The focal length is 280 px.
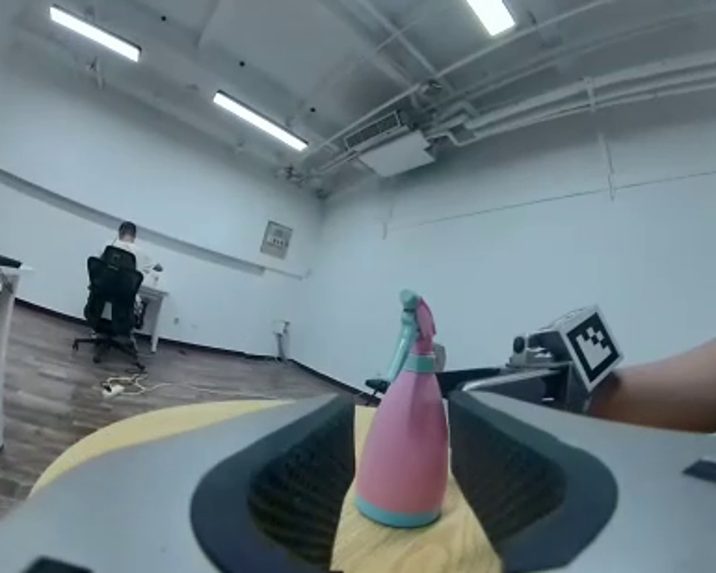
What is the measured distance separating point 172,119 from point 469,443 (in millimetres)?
5582

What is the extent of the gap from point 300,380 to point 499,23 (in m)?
4.823

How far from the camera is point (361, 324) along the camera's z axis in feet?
13.637

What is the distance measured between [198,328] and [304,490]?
524.8cm

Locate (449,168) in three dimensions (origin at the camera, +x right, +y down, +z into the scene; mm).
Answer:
(1208, -1593, 3431)

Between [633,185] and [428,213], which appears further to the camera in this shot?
[428,213]

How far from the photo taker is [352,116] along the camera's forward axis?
374.1 centimetres

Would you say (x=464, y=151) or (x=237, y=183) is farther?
(x=237, y=183)

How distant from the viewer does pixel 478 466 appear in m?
0.081

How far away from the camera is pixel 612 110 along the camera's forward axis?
71.68 inches

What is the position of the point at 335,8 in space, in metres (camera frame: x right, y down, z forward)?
(-0.336, -2.749, 2.047)

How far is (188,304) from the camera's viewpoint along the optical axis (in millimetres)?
4422

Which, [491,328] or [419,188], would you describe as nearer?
[491,328]

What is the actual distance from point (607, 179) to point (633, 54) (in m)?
1.415

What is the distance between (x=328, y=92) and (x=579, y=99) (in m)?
3.098

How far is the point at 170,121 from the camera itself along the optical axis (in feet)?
12.486

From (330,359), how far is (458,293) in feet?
8.075

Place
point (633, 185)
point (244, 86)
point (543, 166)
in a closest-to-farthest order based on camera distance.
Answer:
point (633, 185)
point (543, 166)
point (244, 86)

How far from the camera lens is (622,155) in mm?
1770

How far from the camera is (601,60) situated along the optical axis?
1653mm

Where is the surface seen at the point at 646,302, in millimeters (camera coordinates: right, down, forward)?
(2269, 206, 1569)

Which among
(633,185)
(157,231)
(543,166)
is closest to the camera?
(633,185)

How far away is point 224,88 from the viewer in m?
3.226
